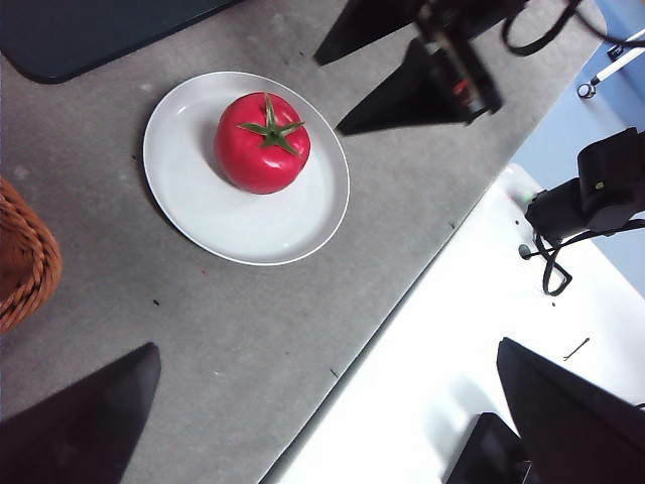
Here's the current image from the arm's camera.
Prompt: left/right + up/down from the gripper axis to the tomato at pixel (x=263, y=145)
(in millimetres) No need to be exact. Just the number. Positive means right and up.
Response: -55, 15

Prompt: How far left/right must the TCP travel to sit in line with the plate at pixel (x=274, y=229) (millimetres)? No need to be exact. Just the number. Use signs: + is right.
Response: -51

Prompt: Looking at this frame, should the TCP go left to align with the wicker basket at pixel (x=30, y=254)? Yes or no?
Response: yes

